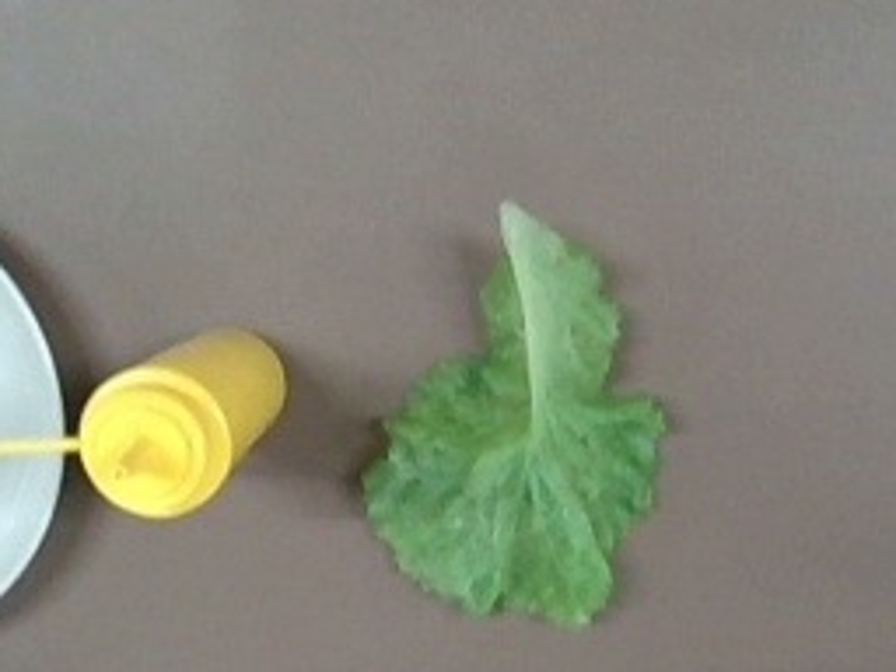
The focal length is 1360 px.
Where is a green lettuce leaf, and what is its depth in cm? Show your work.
Position in the image: (512, 477)
Endpoints: (452, 598), (609, 302)
Size in the image = √((609 - 452)² + (598 - 302)²) = 335 px
Real size ≈ 13.8 cm
Depth = focal length × real size / size in the image = 1360 × 13.8 / 335 = 56.0 cm
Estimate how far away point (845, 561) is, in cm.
57.1
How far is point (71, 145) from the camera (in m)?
0.541
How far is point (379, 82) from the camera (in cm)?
53.4
